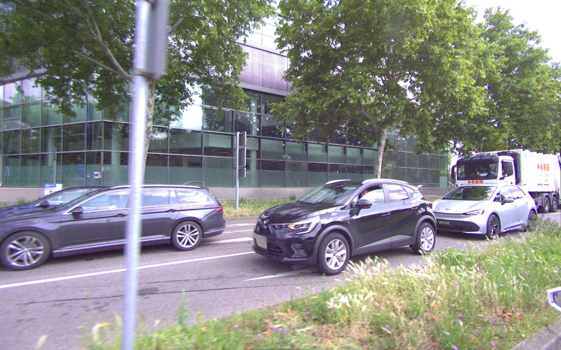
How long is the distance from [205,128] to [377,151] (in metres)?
30.5

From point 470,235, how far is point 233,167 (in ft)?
201

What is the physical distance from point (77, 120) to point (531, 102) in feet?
176

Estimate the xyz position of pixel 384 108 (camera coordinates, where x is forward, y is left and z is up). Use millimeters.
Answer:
(2065, -728, 472)

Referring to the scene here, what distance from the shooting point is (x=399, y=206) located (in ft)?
18.6

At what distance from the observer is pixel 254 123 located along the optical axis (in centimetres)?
3434

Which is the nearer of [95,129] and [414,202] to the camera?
[414,202]

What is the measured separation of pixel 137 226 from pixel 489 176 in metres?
17.4

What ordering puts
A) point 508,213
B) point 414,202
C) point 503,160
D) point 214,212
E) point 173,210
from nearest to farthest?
1. point 414,202
2. point 173,210
3. point 214,212
4. point 508,213
5. point 503,160

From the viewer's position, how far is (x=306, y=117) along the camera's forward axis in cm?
1872

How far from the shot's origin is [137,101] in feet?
50.4

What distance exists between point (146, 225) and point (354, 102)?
207 inches

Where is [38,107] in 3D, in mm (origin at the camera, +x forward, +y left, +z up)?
(55339, 47021, 12889)

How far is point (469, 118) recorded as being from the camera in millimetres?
25551

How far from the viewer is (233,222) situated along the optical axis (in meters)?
7.03

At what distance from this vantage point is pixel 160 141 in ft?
70.5

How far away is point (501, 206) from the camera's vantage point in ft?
27.9

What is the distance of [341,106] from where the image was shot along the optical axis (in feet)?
7.89

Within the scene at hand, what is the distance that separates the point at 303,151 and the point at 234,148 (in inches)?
363

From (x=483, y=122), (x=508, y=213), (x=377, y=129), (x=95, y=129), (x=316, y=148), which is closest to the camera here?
(x=508, y=213)

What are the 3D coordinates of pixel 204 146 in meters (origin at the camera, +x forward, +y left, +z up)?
(55.67, 15.21, 5.64)

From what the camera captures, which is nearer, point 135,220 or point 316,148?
point 135,220

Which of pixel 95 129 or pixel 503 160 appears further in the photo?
pixel 95 129
